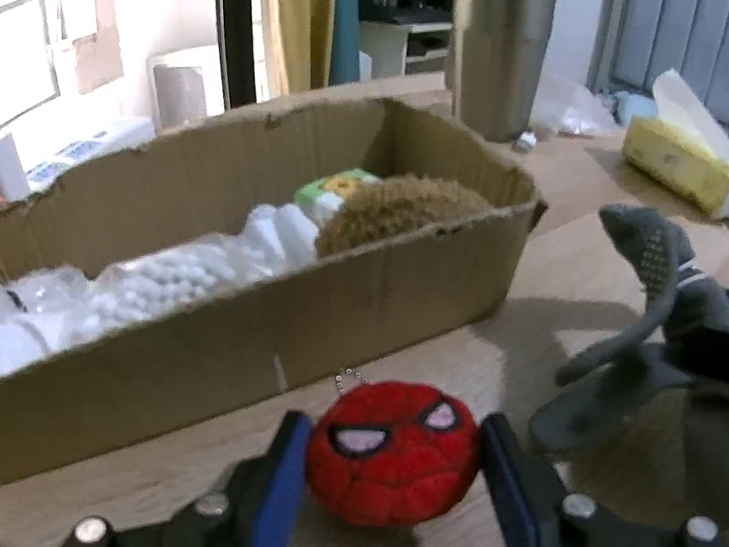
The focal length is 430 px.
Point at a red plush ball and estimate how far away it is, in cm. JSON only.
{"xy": [393, 453], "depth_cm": 10.5}
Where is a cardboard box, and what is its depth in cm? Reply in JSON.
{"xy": [273, 336], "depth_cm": 13.3}
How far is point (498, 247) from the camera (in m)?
0.157
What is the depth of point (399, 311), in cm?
15.8
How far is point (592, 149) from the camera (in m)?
0.369
